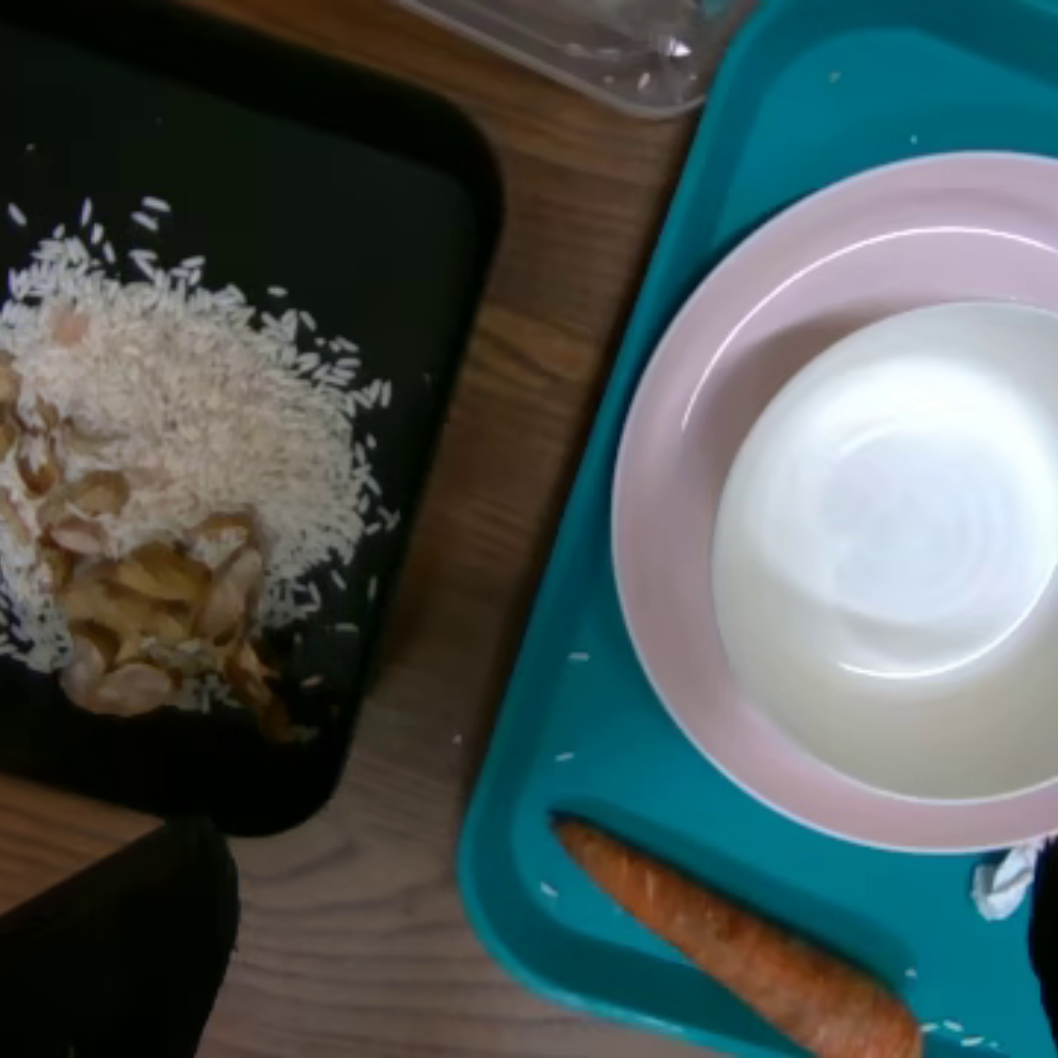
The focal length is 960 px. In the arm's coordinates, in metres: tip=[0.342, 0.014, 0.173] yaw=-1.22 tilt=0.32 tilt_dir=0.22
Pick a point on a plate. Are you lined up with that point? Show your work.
Plate: at (983, 224)
Going straight down, the gripper lands at: (608, 576)
Gap right in the picture ≈ 0.096 m
Gap up in the picture ≈ 0.091 m
Picture right, in the arm's axes = (cos(yaw), sin(yaw)) = (cos(-1.22), sin(-1.22)) = (0.344, -0.939)
Picture up, in the arm's axes = (-sin(yaw), cos(yaw)) = (0.939, 0.344)
Move = gap right × picture right + gap up × picture up = 0.096 × (0.344, -0.939) + 0.091 × (0.939, 0.344) = (0.118, -0.059) m
New position = tip + move = (0.342, 0.014) + (0.118, -0.059) = (0.460, -0.045) m
Distance to move = √(0.118² + (-0.059)²) = 0.132 m
Lined up (within 0.02 m)? 0.132 ≥ 0.02, so no
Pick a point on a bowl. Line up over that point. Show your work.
Bowl: at (965, 524)
Going straight down, the gripper lands at: (608, 576)
Gap right in the picture ≈ 0.099 m
Gap up in the picture ≈ 0.013 m
Picture right, in the arm's axes = (cos(yaw), sin(yaw)) = (cos(-1.22), sin(-1.22)) = (0.344, -0.939)
Picture up, in the arm's axes = (-sin(yaw), cos(yaw)) = (0.939, 0.344)
Move = gap right × picture right + gap up × picture up = 0.099 × (0.344, -0.939) + 0.013 × (0.939, 0.344) = (0.046, -0.088) m
New position = tip + move = (0.342, 0.014) + (0.046, -0.088) = (0.388, -0.074) m
Distance to move = √(0.046² + (-0.088)²) = 0.099 m
Lined up before moving (within 0.02 m)? 0.099 ≥ 0.02, so no
